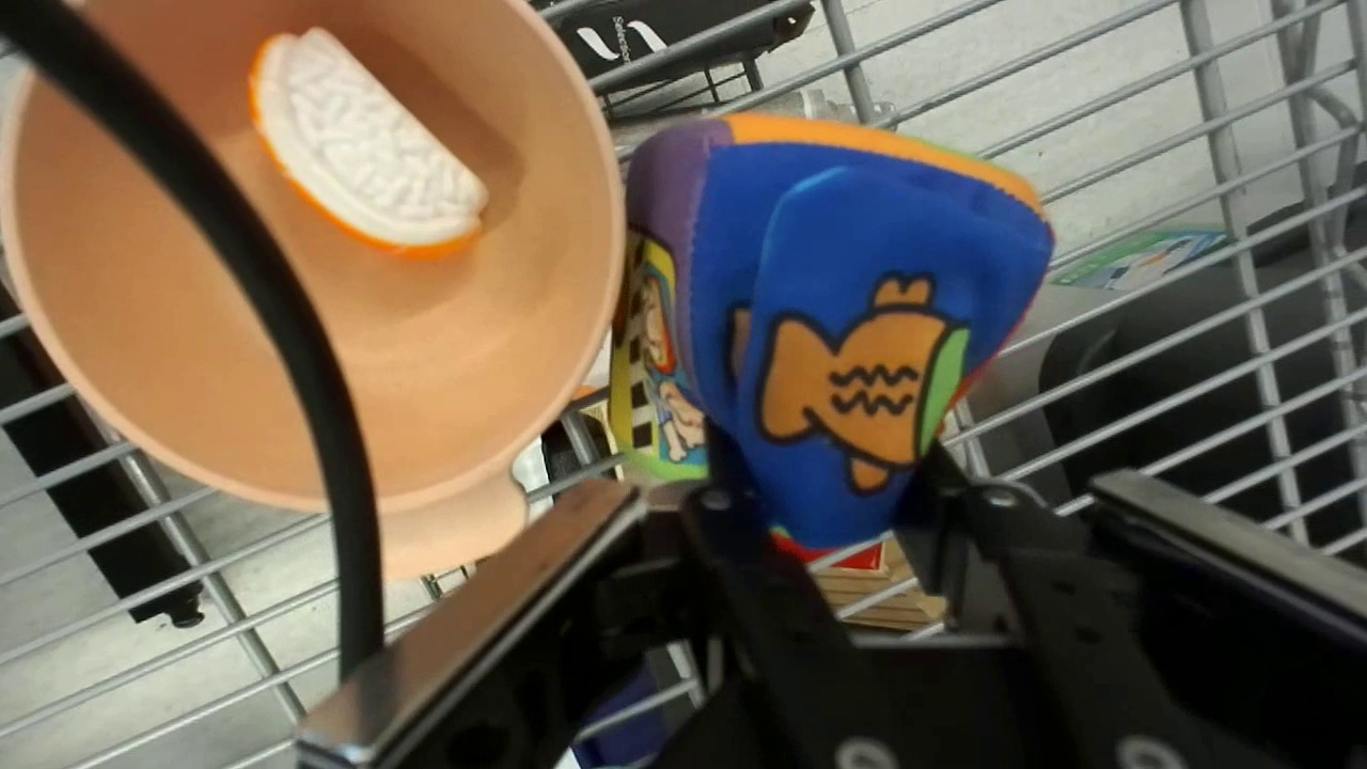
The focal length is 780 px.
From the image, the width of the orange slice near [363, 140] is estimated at 0.030 meters.
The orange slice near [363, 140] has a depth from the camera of 0.176 meters.
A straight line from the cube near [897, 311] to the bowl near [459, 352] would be 0.127 meters long.
